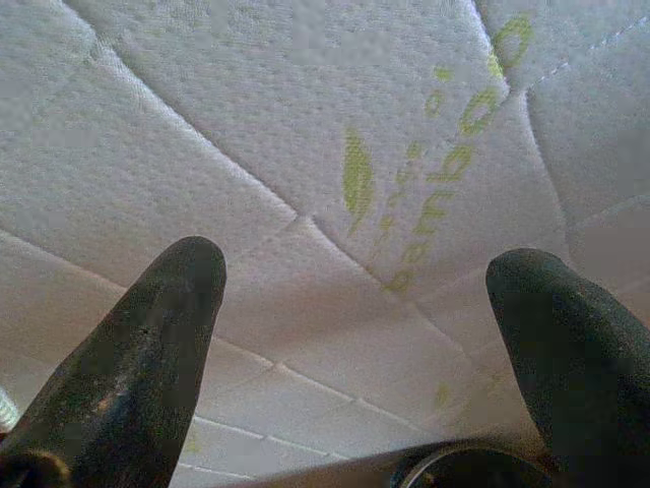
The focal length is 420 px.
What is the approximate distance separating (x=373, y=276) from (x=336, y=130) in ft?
0.330

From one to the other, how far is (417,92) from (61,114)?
12.6 cm

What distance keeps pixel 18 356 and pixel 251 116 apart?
0.738ft

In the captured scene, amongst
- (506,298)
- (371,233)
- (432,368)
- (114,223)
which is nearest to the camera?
(506,298)

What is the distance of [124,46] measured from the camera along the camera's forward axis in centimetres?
12.7

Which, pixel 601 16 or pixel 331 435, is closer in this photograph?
pixel 601 16

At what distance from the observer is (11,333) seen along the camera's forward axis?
0.770 feet

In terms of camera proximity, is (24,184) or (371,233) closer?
(24,184)

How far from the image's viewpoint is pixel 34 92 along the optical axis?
0.439 feet

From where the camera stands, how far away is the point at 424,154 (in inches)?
6.86

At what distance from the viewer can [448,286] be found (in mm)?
256

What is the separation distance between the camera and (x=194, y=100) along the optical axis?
0.143 m

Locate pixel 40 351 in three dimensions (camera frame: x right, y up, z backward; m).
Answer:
(-0.177, -0.064, -0.252)

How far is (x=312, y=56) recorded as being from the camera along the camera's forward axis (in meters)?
0.136

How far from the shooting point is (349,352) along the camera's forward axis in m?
0.307

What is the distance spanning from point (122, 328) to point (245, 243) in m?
0.136

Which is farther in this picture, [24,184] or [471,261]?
[471,261]

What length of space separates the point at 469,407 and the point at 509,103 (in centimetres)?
38.0

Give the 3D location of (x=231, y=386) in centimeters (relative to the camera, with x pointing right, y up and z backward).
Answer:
(-7.7, -11.0, -32.5)

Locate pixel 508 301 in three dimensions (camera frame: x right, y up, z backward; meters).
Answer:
(0.039, -0.012, -0.090)

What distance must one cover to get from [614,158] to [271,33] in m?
0.167

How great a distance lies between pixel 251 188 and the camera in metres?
0.175

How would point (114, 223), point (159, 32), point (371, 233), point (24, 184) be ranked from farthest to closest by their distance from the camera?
point (371, 233) > point (114, 223) > point (24, 184) > point (159, 32)
